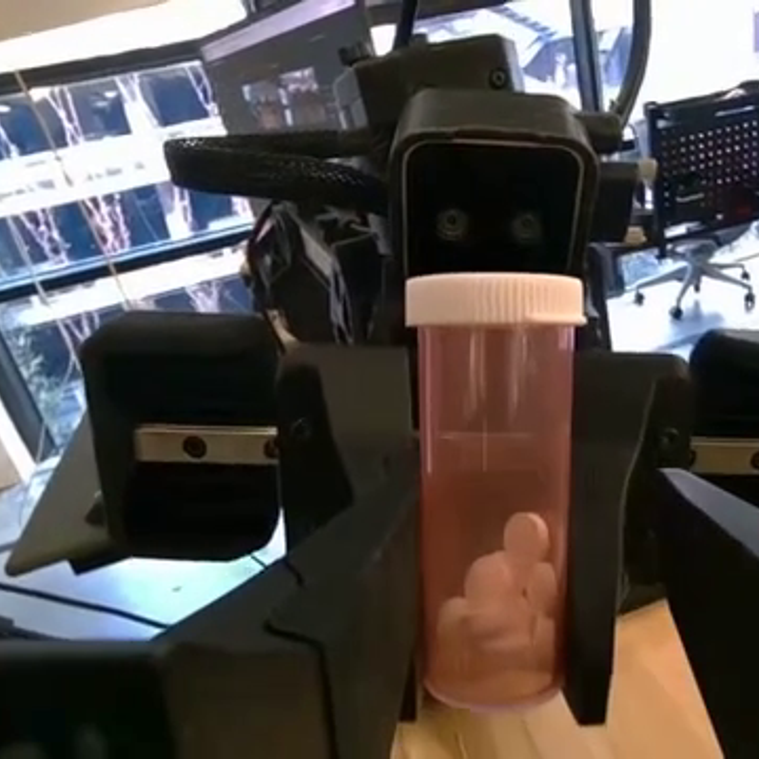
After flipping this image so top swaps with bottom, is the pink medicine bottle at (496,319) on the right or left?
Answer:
right
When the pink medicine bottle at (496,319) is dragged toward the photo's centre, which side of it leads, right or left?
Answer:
left
